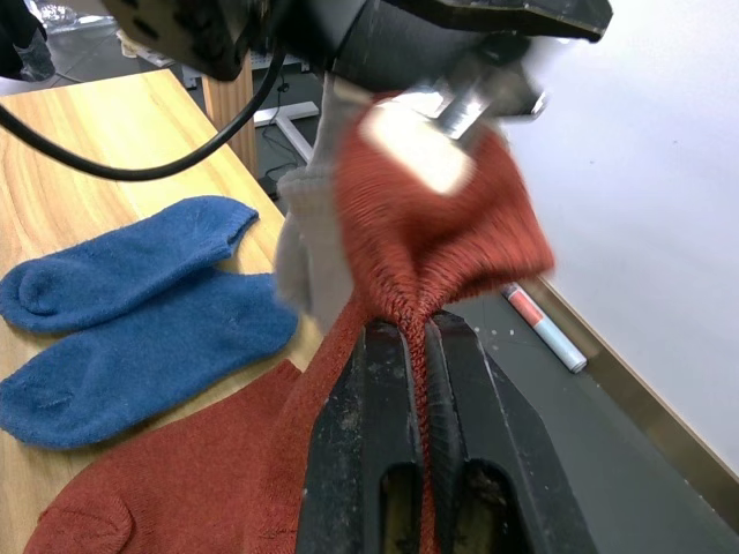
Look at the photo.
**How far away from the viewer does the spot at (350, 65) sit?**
The distance from the camera to the spot at (350, 65) is 0.150m.

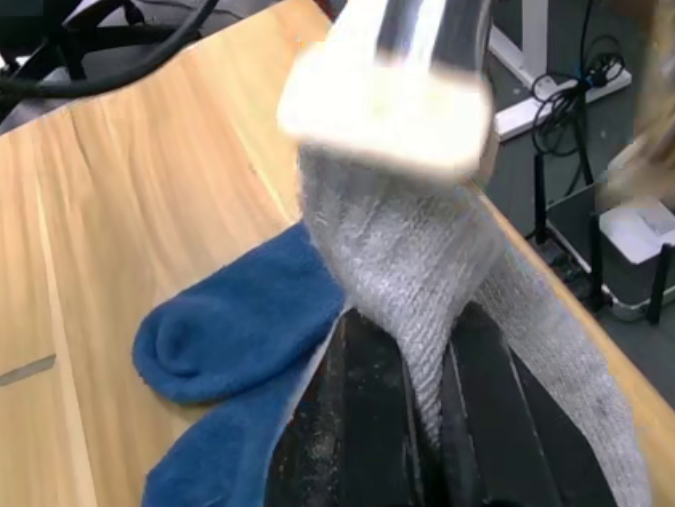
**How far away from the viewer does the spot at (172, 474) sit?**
The distance from the camera to the spot at (172, 474) is 0.290m.

